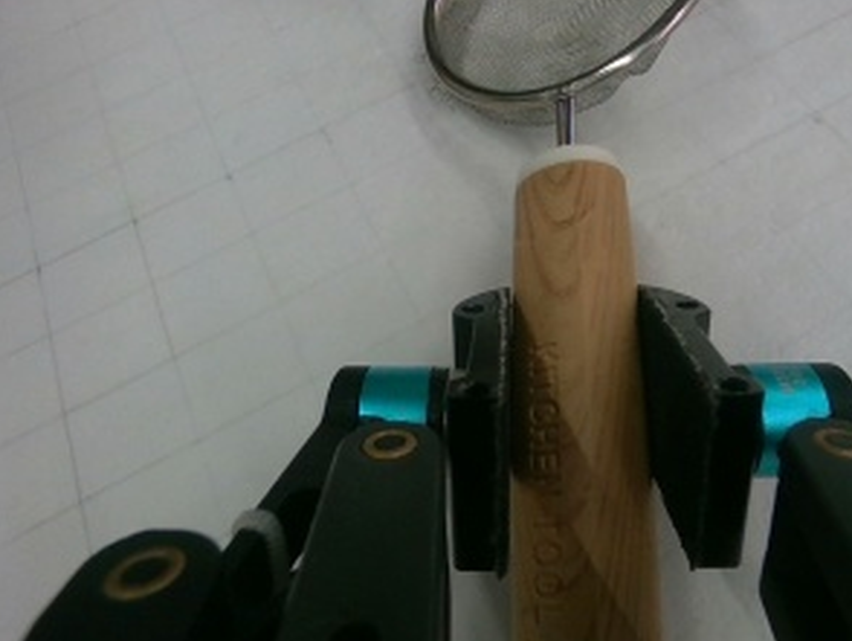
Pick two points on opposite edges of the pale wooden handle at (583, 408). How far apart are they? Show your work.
Physical span ≈ 1.6 cm
Endpoints: (526, 411), (642, 406)
Span in pixels = √((642 - 526)² + (411 - 406)²) = 116 px
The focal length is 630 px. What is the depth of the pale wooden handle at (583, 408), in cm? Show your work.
Distance = focal length × physical span / span in pixels = 630 × 1.6 / 116 = 8.7 cm
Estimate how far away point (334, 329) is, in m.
0.127
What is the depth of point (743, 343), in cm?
11.6
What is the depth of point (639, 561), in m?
0.078
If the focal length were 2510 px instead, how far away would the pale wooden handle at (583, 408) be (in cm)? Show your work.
Distance = focal length × physical span / span in pixels = 2510 × 1.6 / 116 = 34.6 cm
